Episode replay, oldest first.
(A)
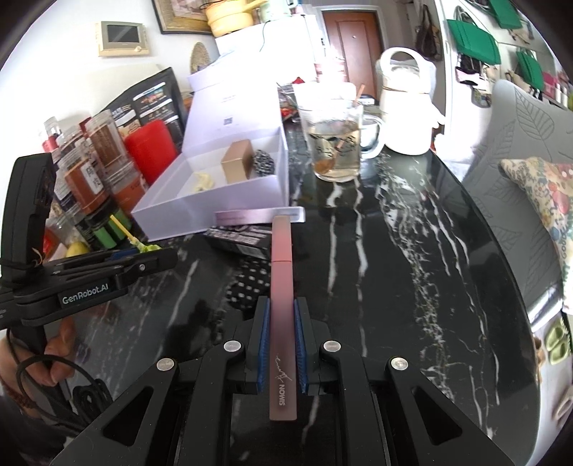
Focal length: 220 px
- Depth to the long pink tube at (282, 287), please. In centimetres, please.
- 12.5 centimetres
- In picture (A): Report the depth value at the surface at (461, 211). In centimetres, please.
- 21.1 centimetres
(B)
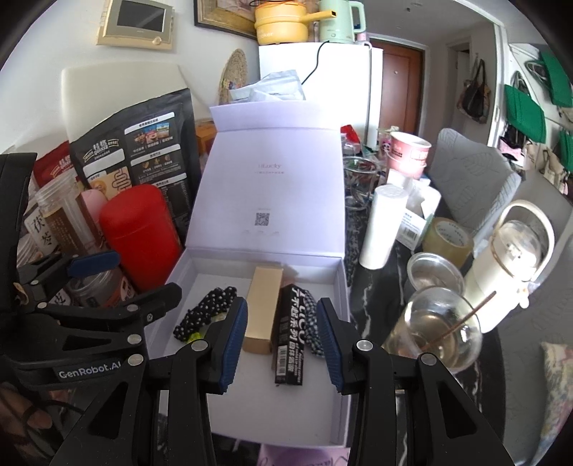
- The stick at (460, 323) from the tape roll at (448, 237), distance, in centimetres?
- 25.3 centimetres
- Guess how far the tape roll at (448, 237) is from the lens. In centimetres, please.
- 33.4 centimetres
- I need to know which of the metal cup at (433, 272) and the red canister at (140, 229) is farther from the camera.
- The metal cup
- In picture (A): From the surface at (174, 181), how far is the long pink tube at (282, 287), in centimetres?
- 36.1 centimetres
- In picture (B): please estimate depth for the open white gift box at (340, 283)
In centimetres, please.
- 26.4 centimetres
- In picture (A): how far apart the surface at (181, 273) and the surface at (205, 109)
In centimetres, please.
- 41.0 centimetres
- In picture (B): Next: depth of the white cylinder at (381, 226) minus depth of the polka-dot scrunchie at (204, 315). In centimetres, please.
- 4.2 centimetres
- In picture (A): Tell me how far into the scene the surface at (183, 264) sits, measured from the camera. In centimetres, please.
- 25.0 centimetres
